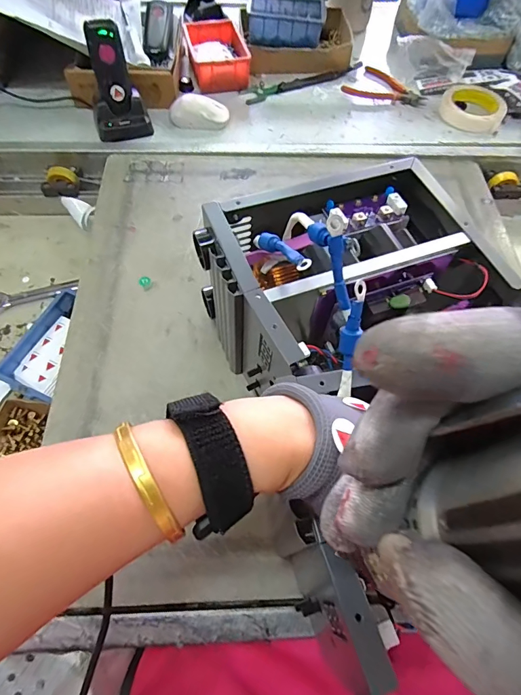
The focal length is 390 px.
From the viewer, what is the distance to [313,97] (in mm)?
699

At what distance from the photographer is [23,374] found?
48.4 centimetres

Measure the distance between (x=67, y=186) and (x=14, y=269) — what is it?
0.510ft

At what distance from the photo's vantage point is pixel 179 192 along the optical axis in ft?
1.912

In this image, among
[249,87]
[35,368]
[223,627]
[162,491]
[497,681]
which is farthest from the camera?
[249,87]

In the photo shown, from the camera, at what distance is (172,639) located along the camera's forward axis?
0.321 m

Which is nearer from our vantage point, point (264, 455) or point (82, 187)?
point (264, 455)

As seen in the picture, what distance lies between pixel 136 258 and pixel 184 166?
7.54 inches

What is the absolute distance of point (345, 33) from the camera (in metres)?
0.774

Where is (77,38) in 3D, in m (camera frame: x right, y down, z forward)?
(-0.295, -0.498, 0.626)

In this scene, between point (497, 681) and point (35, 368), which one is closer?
point (497, 681)

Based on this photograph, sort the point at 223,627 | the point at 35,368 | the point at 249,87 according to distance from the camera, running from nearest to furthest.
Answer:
1. the point at 223,627
2. the point at 35,368
3. the point at 249,87

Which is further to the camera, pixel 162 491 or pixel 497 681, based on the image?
pixel 162 491

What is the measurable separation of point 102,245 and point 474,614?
1.795 ft

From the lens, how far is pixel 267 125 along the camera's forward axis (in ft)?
2.178

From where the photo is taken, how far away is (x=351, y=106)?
69.0 centimetres

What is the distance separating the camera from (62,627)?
321 millimetres

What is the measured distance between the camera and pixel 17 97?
686 mm

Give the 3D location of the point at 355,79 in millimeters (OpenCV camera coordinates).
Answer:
(178, -500, 726)

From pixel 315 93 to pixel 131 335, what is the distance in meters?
0.568

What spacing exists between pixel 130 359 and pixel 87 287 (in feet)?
0.417

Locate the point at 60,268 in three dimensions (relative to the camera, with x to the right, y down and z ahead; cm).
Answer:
(-31.1, -12.3, 60.4)

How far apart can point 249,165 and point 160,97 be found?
8.58 inches
